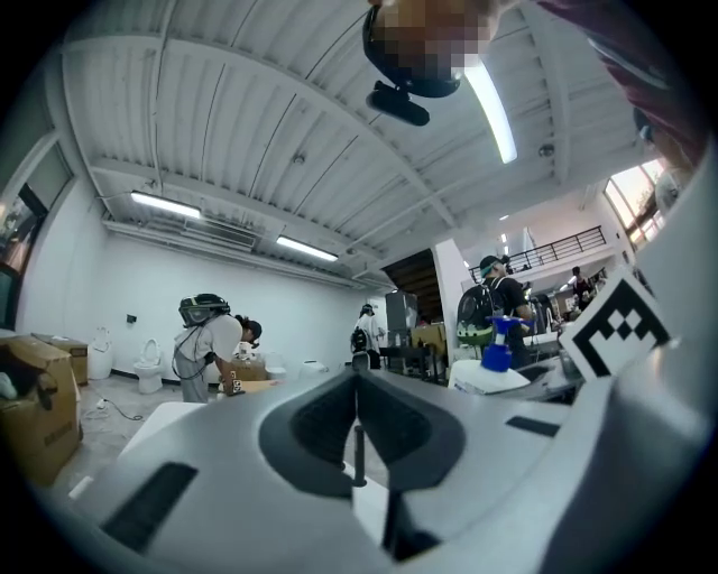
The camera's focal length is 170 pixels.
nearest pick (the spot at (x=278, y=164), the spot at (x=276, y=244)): The spot at (x=278, y=164).
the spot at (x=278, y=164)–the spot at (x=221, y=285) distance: 8.2 feet.
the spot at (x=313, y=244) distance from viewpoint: 10.7 feet.
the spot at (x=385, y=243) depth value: 11.1 feet.
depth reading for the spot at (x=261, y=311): 10.5 feet.
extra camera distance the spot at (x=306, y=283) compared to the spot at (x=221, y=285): 4.3 feet.
